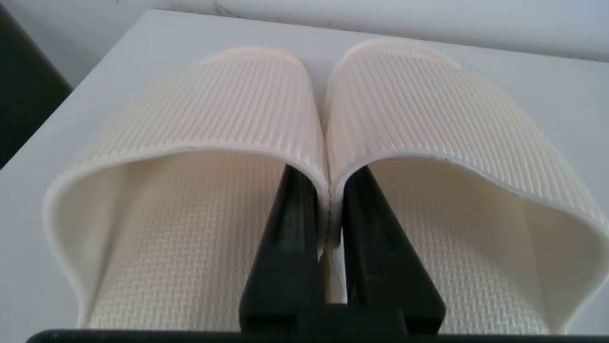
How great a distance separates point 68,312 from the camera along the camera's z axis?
0.557 ft

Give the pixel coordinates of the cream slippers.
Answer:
(190, 191)
